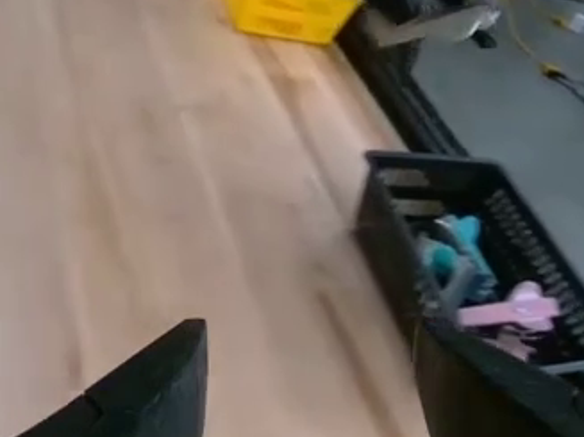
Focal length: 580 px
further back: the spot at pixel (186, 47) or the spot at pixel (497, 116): The spot at pixel (497, 116).
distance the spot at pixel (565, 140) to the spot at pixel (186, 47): 252.1 cm.
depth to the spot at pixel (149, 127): 38.2 cm.
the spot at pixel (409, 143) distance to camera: 47.5 cm.
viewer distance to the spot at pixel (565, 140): 262.3 cm.
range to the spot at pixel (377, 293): 35.5 cm.
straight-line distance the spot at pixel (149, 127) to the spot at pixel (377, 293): 18.3 cm.
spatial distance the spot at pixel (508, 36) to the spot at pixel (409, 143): 311.7 cm.
